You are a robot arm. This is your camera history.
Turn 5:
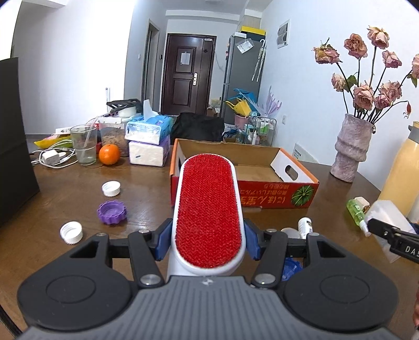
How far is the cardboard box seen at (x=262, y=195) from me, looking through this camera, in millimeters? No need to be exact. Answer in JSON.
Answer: {"estimate_mm": 381}
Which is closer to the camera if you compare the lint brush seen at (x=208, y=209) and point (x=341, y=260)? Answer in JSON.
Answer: {"estimate": "point (x=341, y=260)"}
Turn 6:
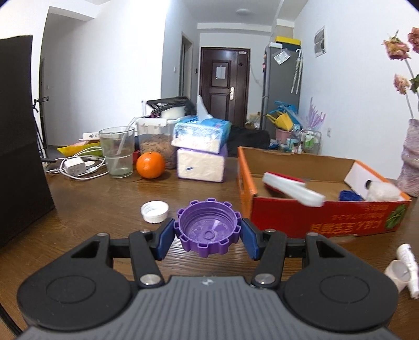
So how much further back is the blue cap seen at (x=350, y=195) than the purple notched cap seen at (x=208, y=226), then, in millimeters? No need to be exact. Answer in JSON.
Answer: {"estimate_mm": 175}
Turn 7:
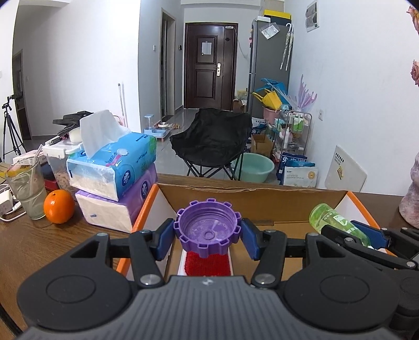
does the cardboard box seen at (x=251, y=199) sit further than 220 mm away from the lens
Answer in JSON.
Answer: {"estimate": true}
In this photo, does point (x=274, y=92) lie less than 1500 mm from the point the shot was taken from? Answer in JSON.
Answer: {"estimate": false}
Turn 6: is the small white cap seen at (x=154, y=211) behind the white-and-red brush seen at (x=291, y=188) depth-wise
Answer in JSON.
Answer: {"estimate": true}
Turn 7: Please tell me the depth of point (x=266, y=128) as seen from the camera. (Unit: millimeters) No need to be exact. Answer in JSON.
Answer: {"estimate_mm": 2378}
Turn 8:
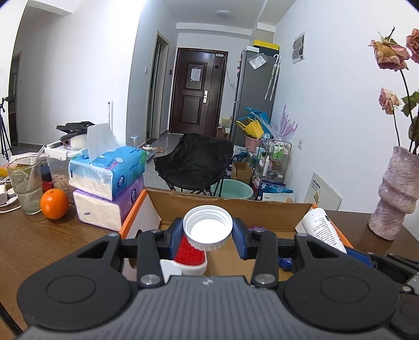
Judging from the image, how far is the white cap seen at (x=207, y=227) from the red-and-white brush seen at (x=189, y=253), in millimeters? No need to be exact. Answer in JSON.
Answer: {"estimate_mm": 95}
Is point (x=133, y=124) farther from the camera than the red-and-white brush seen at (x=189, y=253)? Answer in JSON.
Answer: {"estimate": true}
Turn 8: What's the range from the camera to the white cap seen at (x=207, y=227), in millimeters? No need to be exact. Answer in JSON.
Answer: {"estimate_mm": 146}
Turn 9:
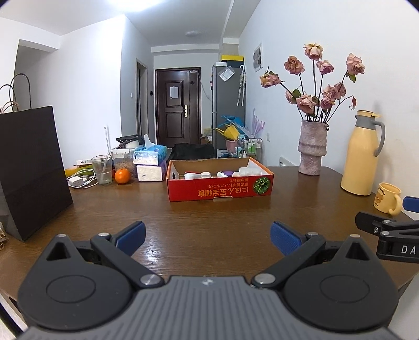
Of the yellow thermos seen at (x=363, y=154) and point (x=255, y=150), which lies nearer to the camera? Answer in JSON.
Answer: {"estimate": "yellow thermos seen at (x=363, y=154)"}
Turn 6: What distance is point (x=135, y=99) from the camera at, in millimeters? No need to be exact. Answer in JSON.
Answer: {"estimate_mm": 2486}
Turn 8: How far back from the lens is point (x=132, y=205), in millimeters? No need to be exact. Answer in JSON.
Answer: {"estimate_mm": 342}
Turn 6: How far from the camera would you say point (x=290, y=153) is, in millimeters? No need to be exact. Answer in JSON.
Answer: {"estimate_mm": 419}
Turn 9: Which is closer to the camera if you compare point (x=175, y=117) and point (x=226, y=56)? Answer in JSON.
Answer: {"estimate": "point (x=226, y=56)"}
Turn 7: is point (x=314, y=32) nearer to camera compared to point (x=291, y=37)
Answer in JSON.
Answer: {"estimate": true}
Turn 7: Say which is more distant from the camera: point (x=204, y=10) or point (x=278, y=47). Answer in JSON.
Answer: {"estimate": "point (x=204, y=10)"}
